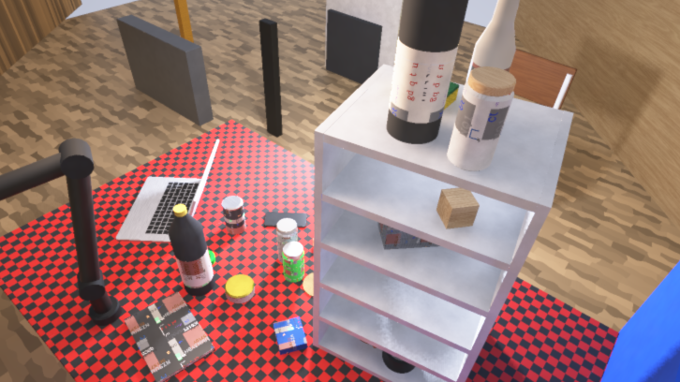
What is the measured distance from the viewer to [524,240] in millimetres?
674

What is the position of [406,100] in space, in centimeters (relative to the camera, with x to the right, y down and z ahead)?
(10.1, -13.8, 68.4)

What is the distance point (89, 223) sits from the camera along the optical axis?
1.008 meters

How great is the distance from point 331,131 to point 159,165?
1213 mm

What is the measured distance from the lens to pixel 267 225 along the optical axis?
1.508 m

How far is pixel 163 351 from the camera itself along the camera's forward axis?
113.9 centimetres

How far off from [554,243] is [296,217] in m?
1.722

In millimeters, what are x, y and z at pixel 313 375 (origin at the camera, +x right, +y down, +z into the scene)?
(-68, 471, 1122)

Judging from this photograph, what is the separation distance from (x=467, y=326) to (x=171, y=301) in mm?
814

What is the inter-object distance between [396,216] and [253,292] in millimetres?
660

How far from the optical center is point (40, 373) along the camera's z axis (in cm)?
184.7

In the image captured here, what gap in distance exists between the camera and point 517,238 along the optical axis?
0.761m

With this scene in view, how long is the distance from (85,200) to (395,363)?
32.13 inches

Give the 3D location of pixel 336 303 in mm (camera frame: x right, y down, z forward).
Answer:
(-9, 284, 1114)

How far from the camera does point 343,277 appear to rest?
101.2 centimetres

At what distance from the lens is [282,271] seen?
137.0 cm

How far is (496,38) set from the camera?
2.172ft
